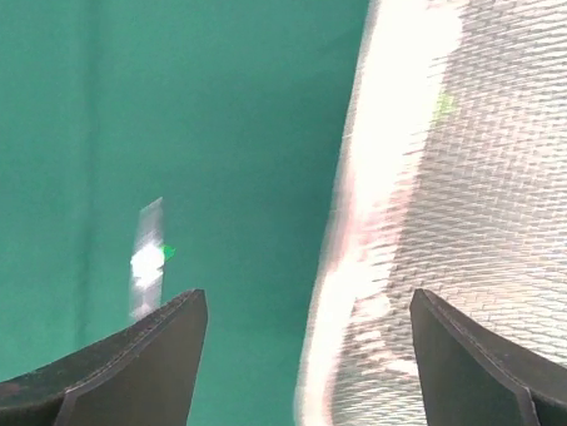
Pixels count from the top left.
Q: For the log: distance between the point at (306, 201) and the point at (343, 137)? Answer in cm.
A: My estimate is 4.0 cm.
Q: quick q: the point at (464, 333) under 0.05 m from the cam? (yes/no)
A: No.
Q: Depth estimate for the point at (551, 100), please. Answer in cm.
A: 23.9 cm.
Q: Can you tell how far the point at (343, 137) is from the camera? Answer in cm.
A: 25.9 cm.
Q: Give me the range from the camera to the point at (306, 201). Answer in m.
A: The depth is 0.269 m.
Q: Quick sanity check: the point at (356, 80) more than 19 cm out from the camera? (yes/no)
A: Yes.
